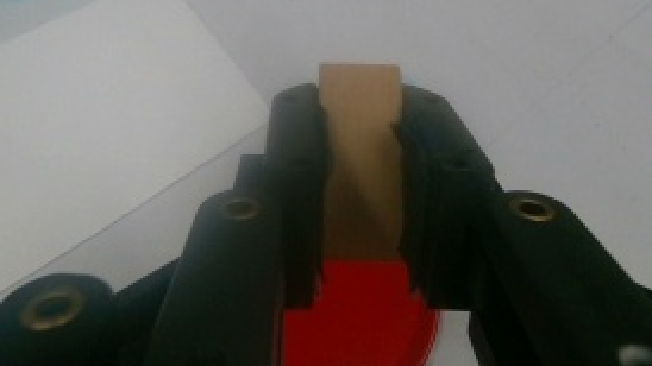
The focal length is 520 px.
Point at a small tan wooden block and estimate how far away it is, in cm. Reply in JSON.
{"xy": [360, 86], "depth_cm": 10.7}
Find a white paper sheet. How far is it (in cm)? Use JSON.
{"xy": [22, 146], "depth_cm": 21.1}
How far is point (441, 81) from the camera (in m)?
0.25
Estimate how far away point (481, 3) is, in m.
0.28
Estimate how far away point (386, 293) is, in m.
0.19
